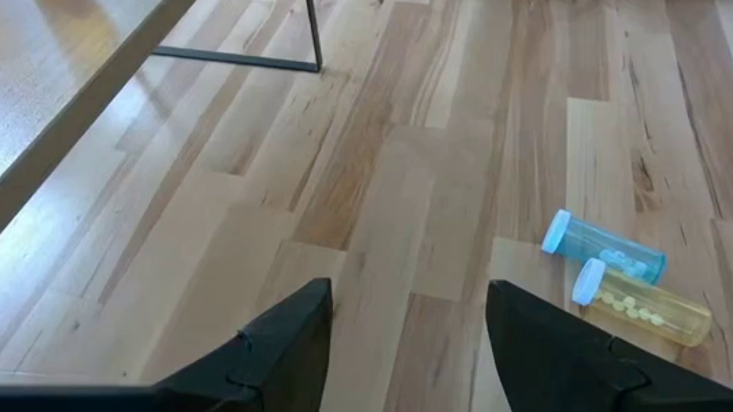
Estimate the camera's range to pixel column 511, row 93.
13.9 inches

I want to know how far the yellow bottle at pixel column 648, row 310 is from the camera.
9.3 inches

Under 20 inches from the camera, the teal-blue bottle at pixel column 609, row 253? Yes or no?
yes

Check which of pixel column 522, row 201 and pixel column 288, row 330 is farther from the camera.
pixel column 522, row 201

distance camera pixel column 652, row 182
11.5 inches

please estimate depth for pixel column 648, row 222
10.8 inches

